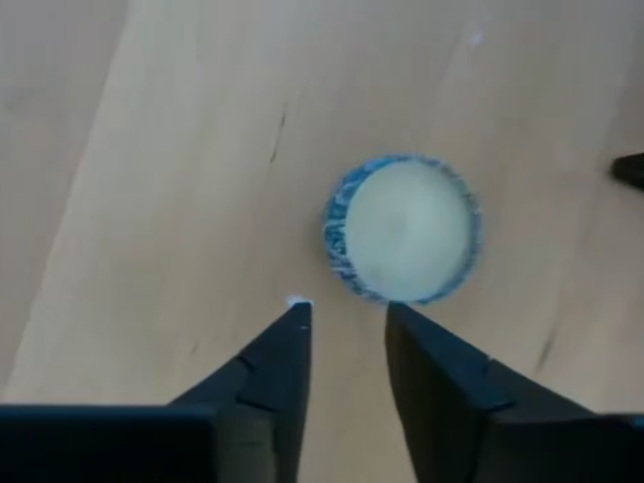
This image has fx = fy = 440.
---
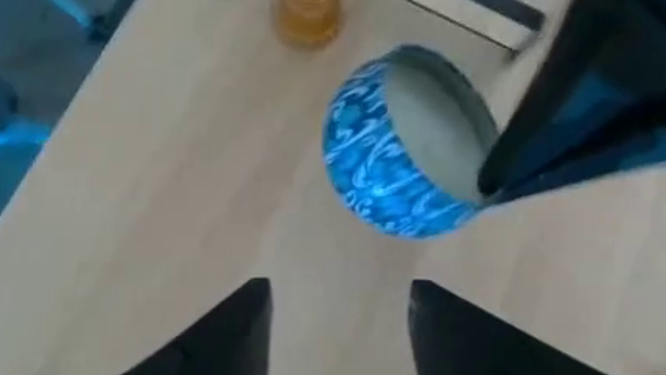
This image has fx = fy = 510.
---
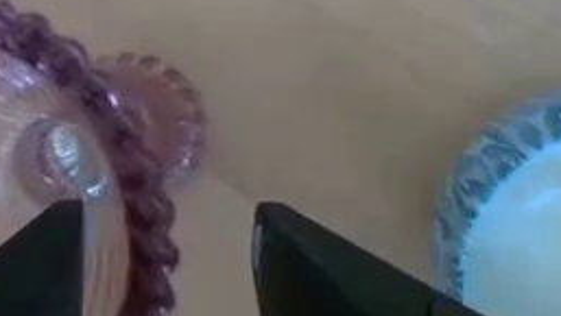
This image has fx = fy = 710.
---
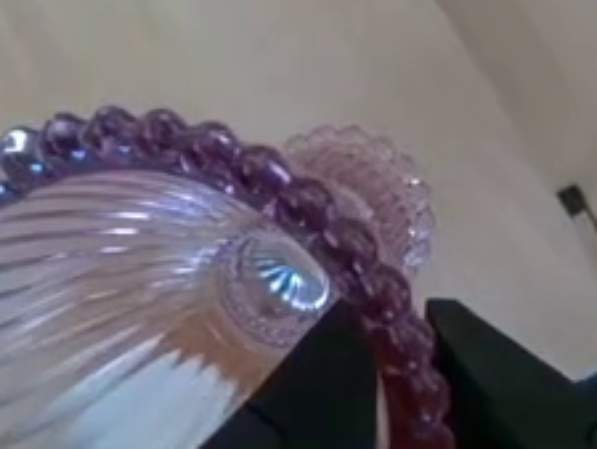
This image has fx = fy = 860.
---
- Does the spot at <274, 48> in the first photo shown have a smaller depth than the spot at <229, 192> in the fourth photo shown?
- No
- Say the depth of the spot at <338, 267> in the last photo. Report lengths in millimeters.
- 98 millimeters
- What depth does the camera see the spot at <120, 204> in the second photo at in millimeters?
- 245 millimeters
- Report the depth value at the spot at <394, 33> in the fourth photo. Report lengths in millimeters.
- 184 millimeters
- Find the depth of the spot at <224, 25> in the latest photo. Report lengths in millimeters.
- 190 millimeters
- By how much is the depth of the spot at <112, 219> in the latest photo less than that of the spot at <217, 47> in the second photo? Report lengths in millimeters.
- 155 millimeters
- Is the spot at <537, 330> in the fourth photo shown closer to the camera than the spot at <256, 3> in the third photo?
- No
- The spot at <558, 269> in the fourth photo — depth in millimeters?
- 190 millimeters
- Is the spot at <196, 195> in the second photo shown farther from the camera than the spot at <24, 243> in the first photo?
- Yes
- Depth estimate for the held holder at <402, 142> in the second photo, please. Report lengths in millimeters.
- 144 millimeters
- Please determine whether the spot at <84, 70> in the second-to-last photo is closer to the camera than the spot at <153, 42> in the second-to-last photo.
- Yes
